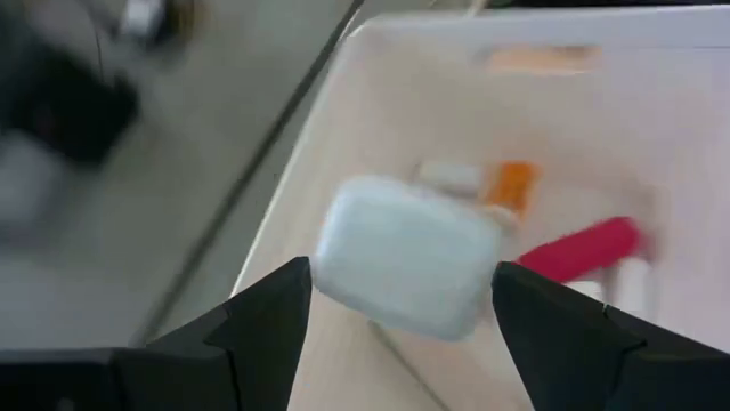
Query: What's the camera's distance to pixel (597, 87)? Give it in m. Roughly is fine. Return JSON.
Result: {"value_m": 0.30}
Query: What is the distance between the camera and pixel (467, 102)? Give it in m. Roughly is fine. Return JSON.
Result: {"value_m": 0.36}
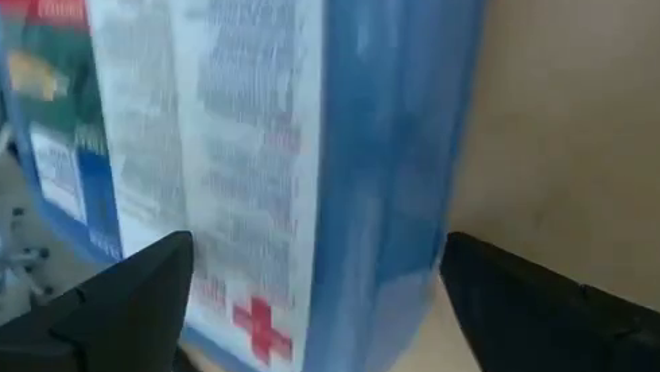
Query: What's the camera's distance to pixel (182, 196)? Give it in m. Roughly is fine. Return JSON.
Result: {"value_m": 0.10}
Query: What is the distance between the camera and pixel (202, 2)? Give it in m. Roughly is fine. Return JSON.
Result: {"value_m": 0.08}
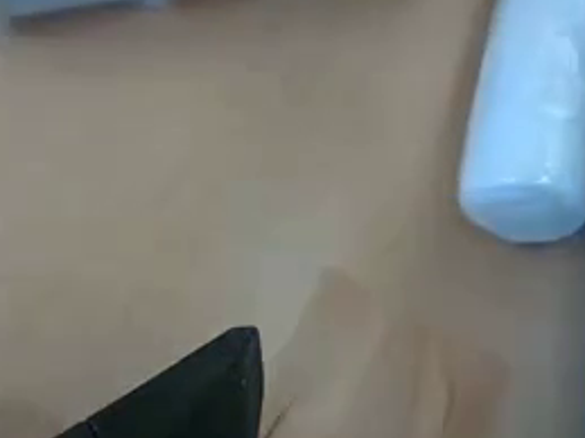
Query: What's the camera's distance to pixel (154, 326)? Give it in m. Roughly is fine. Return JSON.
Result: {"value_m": 0.14}
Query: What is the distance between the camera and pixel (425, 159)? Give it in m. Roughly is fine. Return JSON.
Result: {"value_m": 0.16}
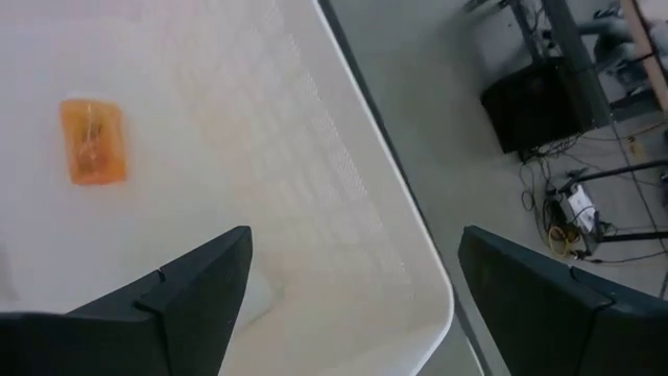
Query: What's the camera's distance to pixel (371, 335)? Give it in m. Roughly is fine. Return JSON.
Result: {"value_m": 0.24}
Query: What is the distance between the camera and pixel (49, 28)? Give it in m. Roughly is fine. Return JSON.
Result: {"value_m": 0.28}
